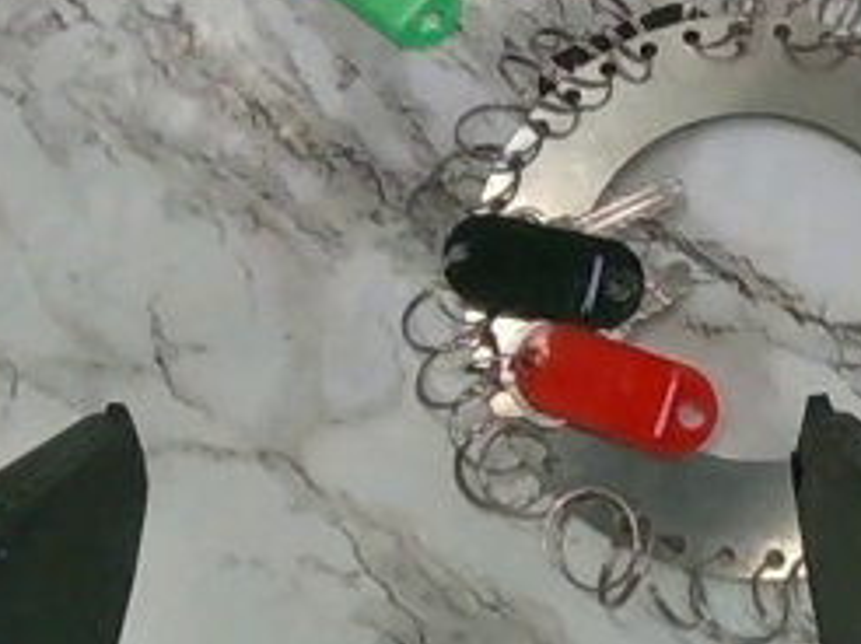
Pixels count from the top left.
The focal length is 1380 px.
If the items were numbered upward starting from the bottom of the picture, which of the red-headed key @ (589,379) or the black key @ (526,271) gets the larger number?

The black key.

If the left and right halves of the photo were swapped, would the red-headed key @ (589,379) end up in the left half?

Yes.

